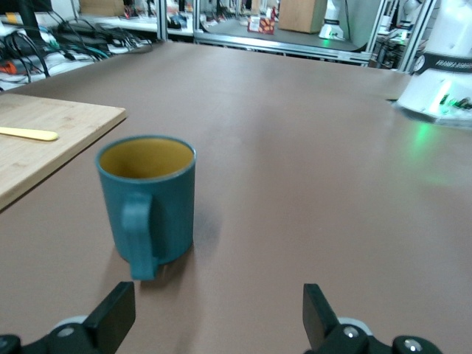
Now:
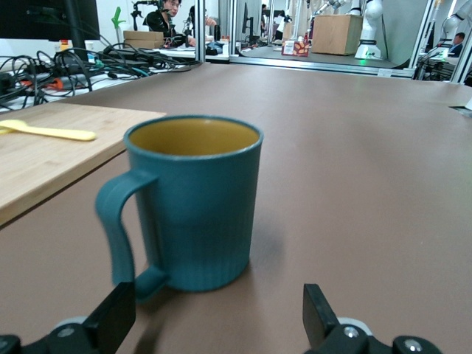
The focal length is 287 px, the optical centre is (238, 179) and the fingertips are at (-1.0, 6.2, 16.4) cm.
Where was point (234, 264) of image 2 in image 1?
[178, 248]
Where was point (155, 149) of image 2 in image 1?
[119, 172]
